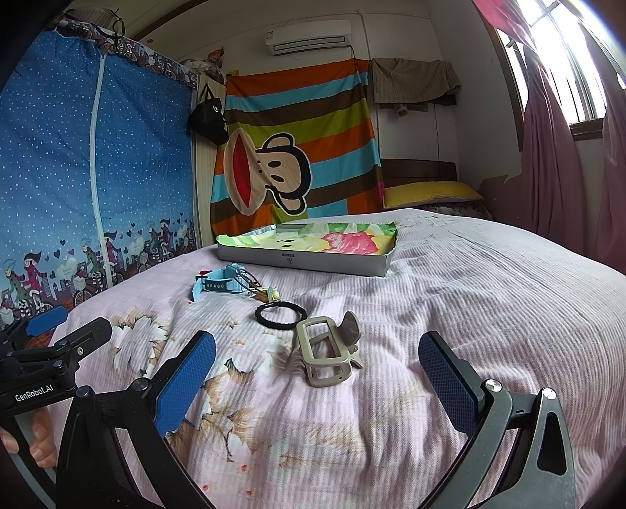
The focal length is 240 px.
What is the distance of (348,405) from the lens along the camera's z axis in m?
0.158

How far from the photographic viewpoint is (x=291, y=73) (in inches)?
62.53

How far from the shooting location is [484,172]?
1.273m

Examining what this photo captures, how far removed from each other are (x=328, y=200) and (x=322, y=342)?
62.82 inches

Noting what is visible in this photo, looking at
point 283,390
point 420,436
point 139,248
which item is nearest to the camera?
point 420,436

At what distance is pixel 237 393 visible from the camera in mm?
156

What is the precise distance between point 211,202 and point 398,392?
172.9cm

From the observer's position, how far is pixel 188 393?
0.249ft

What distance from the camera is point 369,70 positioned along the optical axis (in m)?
1.526

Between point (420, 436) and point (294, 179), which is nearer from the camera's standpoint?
point (420, 436)

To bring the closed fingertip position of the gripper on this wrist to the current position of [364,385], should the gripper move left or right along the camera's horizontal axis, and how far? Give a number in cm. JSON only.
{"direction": "right", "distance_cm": 3.9}

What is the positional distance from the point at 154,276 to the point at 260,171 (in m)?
1.451

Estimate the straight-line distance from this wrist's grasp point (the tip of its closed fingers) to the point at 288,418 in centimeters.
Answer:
7.7

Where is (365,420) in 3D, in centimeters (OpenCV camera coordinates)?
(3.7, 11.3, 14.5)

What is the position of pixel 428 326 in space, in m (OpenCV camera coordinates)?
(0.118, 0.065, 0.225)

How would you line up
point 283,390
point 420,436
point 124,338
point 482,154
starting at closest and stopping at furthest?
point 420,436 < point 283,390 < point 124,338 < point 482,154

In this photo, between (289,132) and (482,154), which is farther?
(289,132)

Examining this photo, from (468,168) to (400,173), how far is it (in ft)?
1.873

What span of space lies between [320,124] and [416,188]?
3.037 feet

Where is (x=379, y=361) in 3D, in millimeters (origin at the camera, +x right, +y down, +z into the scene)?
(57, 86, 193)

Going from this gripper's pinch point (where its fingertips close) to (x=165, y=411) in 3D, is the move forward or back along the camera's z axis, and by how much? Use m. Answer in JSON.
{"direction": "back", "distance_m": 0.072}

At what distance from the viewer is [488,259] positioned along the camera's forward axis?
0.300 meters

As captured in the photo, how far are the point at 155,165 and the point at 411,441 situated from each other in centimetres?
135.5

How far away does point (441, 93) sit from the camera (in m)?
1.393

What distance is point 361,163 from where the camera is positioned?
1.627 meters

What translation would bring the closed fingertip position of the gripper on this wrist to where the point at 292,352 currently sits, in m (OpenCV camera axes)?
(-0.022, 0.044, 0.080)

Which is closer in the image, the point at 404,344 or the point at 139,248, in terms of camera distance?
the point at 404,344
